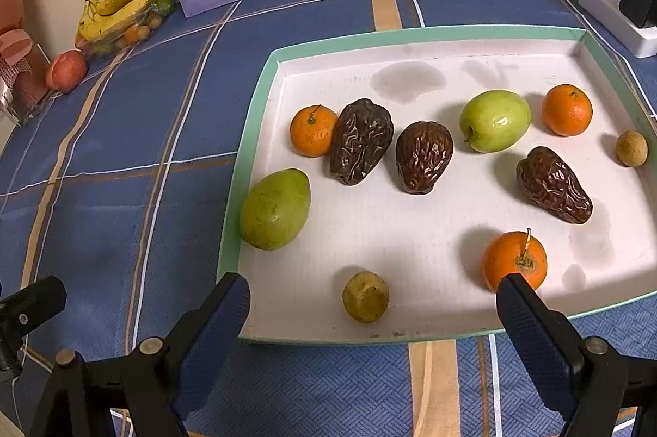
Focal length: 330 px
[request] What's the actual width across the small tan round fruit seen at (364, 296)? Round it. Don't use digits.
[reply] one inch
[request] As seen in the photo, which lies farther from the camera: the orange seen at (567, 110) or the small tan round fruit seen at (364, 296)?
[reply] the orange
[request] What's the camera depth reading for the green apple seen at (495, 119)? Round it. Don't use digits.
[reply] seven inches
[request] Camera-to-tray range? Round it. Don't use digits.
[reply] six inches
